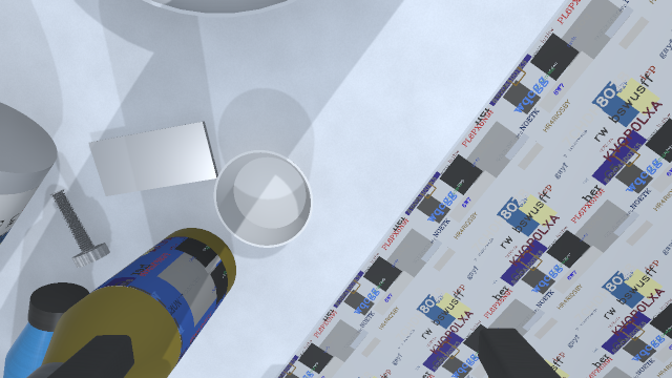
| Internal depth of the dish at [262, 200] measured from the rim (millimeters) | 14 mm |
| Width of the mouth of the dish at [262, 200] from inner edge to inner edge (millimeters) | 52 mm |
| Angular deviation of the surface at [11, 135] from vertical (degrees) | 0° |
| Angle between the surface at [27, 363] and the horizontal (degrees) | 20° |
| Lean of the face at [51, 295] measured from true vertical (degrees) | 0° |
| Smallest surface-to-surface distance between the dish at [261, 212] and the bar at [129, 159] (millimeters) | 9 mm |
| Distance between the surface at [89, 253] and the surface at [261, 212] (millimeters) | 105 mm |
